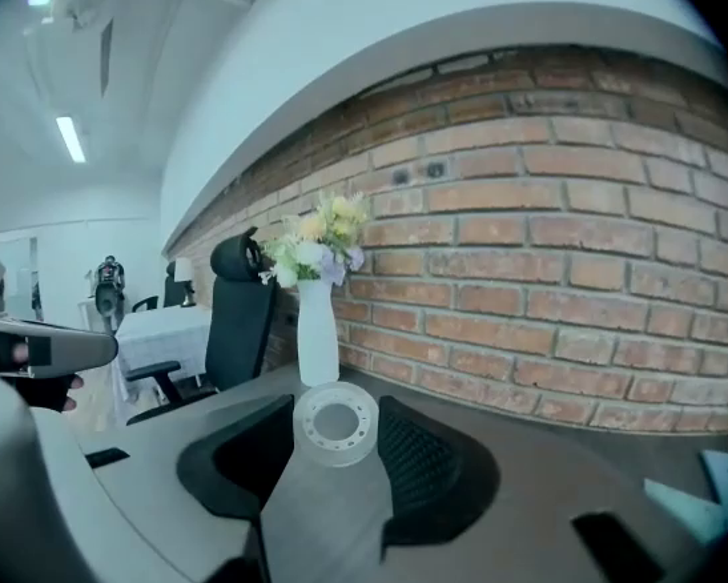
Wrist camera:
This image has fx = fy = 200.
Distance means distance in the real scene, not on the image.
Going straight from the spot at (285, 386) to the spot at (373, 368) covers 21.2 cm.
The distance between the lens and the spot at (285, 386) is 40.5 cm.
Relative to the camera, the spot at (344, 109) sits at a depth of 43.1 cm.
In camera coordinates, the spot at (373, 368) has a depth of 47.5 cm.
Between the spot at (342, 290) and the spot at (426, 269), the one closer to the camera is the spot at (426, 269).
